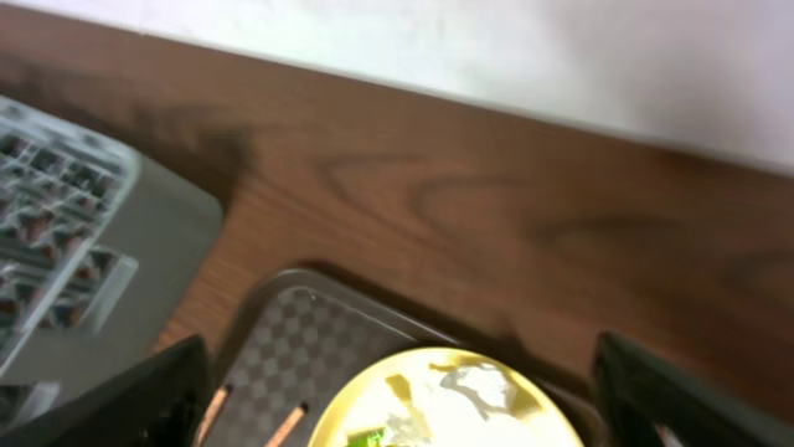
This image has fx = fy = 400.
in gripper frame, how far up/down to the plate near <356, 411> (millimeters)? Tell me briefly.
The gripper should go 170 mm down.

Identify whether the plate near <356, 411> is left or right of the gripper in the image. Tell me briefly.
Left, I think.

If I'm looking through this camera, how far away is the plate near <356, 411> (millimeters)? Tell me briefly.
The depth is 285 mm.

